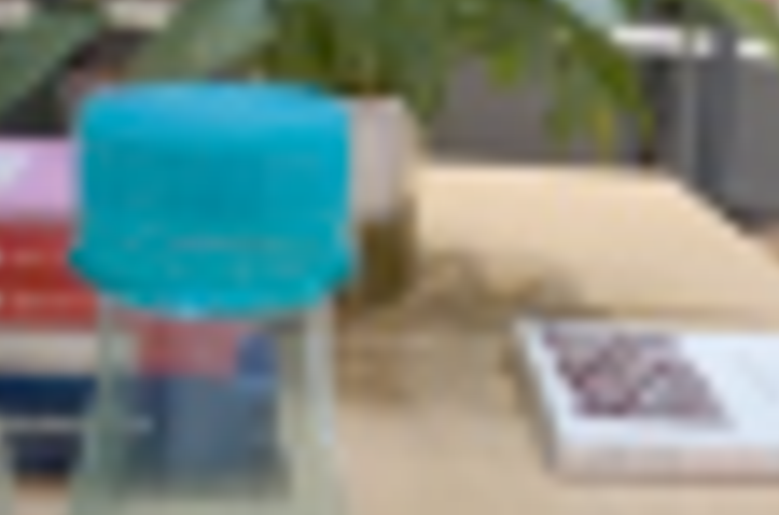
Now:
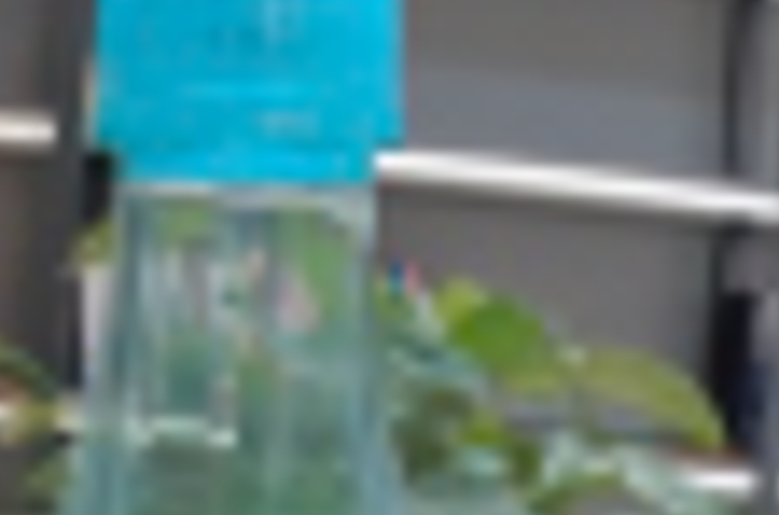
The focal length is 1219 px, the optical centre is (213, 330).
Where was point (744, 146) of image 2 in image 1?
out of view
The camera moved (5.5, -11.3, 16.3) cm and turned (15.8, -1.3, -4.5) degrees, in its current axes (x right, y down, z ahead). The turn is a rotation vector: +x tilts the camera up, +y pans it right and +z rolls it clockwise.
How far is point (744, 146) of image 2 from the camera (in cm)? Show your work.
Same point in image 1: out of view, so can't triangulate
Estimated depth: about 193.8 cm
